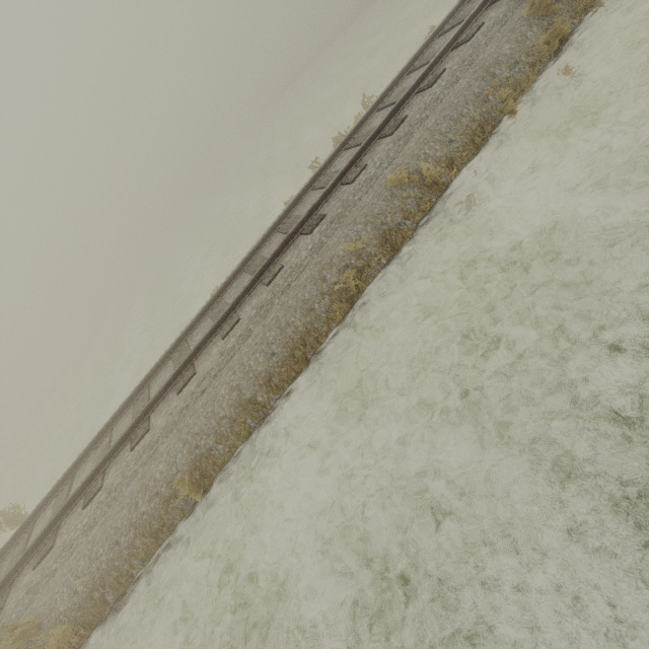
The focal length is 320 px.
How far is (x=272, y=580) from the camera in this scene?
4250 mm

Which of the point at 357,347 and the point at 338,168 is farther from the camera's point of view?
the point at 338,168

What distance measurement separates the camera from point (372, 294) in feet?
18.6

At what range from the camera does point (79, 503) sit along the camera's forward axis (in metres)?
6.71

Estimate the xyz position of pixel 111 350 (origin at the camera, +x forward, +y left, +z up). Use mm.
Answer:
(22828, 15017, -1819)

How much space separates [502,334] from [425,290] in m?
1.66

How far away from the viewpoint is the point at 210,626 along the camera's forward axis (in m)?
4.48

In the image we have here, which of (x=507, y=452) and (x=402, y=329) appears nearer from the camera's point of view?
(x=507, y=452)

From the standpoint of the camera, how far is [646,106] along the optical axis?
4.65m

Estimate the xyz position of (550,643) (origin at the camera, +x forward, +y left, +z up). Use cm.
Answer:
(242, -168, -238)

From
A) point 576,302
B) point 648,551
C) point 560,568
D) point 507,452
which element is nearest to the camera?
point 648,551

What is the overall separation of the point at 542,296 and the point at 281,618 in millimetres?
5035

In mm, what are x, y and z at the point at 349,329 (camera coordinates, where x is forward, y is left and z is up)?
(5590, -428, -79)

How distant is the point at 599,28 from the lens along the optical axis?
19.8 feet

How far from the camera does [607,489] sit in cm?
269

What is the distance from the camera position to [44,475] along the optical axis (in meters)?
15.6

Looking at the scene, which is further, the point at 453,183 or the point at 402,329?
the point at 453,183

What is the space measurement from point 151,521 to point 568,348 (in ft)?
21.1

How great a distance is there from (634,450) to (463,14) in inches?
430

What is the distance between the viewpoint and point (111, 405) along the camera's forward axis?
14852 millimetres

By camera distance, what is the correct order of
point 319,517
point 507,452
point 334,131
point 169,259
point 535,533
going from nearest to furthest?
point 535,533 < point 507,452 < point 319,517 < point 334,131 < point 169,259
